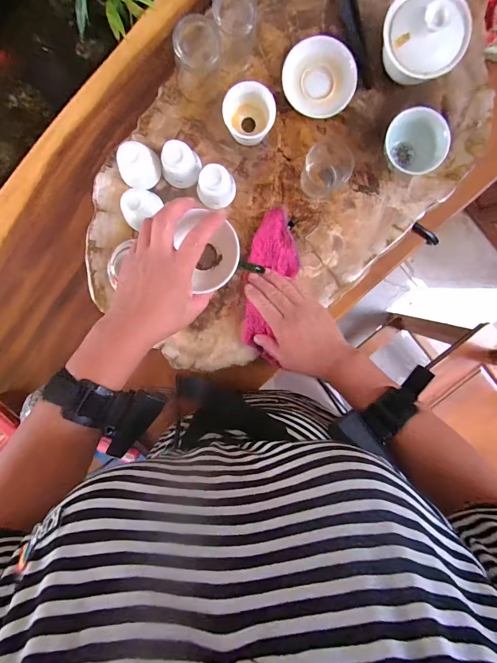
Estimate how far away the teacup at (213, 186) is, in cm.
42.1
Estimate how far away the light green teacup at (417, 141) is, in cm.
41.4
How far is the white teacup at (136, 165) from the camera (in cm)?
41.0
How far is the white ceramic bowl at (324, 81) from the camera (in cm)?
41.8
